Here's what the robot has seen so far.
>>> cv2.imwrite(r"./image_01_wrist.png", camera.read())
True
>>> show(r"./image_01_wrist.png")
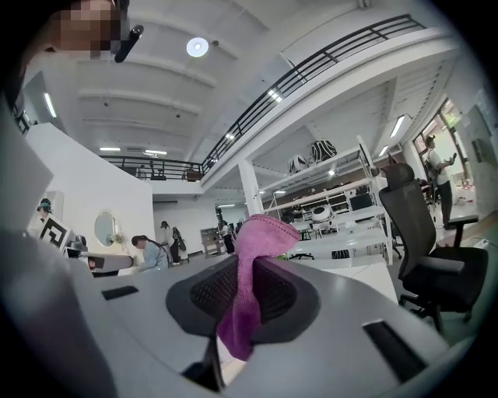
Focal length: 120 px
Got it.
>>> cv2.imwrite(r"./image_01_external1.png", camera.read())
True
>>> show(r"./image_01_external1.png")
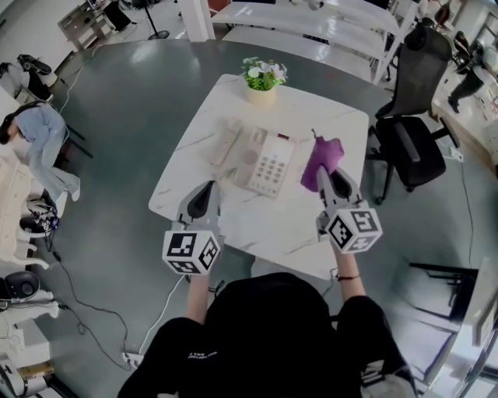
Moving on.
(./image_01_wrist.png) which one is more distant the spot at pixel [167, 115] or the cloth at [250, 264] The spot at pixel [167, 115]
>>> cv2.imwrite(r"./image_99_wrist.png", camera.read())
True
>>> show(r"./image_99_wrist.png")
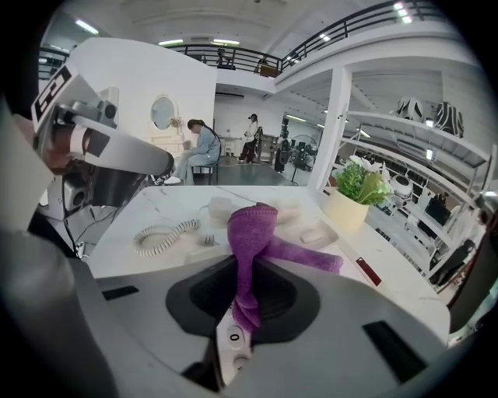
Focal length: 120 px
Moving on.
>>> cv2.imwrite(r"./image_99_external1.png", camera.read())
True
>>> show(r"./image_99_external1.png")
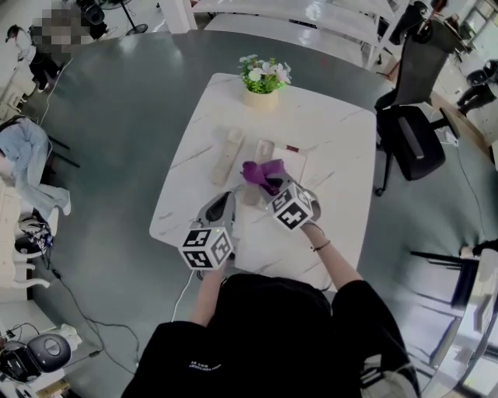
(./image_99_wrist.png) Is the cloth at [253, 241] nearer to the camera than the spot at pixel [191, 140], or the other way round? The cloth at [253, 241]
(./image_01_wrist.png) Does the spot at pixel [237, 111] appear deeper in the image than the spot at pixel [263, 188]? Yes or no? Yes
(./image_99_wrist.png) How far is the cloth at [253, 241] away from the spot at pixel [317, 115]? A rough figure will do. 594 cm
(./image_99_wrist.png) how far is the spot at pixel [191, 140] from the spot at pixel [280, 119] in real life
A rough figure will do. 391 cm
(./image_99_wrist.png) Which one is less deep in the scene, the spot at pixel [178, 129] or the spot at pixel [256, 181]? The spot at pixel [178, 129]
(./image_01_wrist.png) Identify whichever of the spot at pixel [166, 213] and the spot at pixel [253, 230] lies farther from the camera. The spot at pixel [166, 213]
